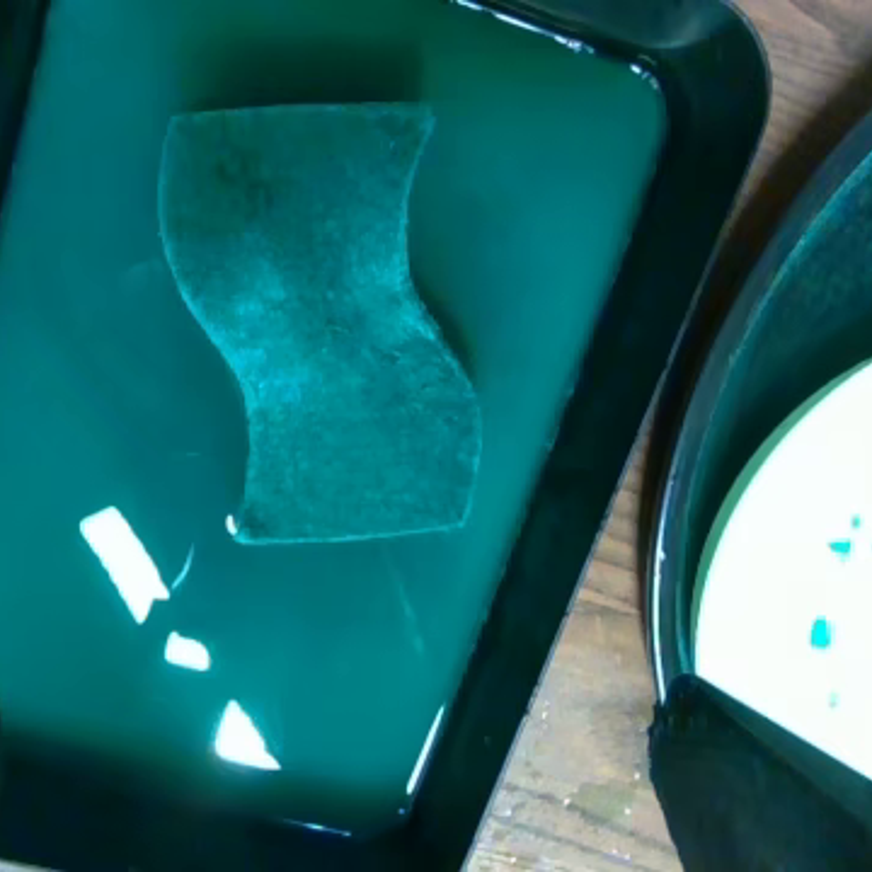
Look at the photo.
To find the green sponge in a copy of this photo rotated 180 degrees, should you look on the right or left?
right

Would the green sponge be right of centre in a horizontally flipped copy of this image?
yes

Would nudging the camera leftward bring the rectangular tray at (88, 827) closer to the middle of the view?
yes

